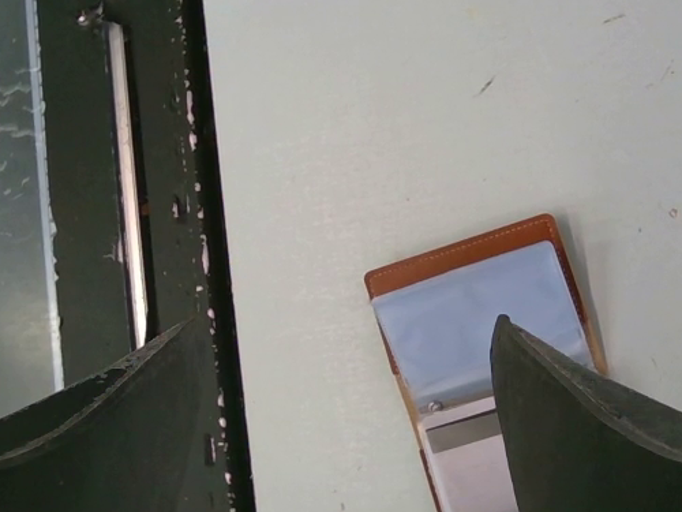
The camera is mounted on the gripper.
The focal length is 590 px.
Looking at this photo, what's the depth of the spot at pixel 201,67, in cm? ~39.1 cm.
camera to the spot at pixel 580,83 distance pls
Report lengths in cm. ~30.5 cm.
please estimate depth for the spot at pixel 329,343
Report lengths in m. ~0.342 m.
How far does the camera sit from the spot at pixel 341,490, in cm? ~33.3 cm.
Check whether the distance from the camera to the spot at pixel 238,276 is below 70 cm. Yep.
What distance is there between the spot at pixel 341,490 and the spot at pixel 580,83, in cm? ~25.7 cm.
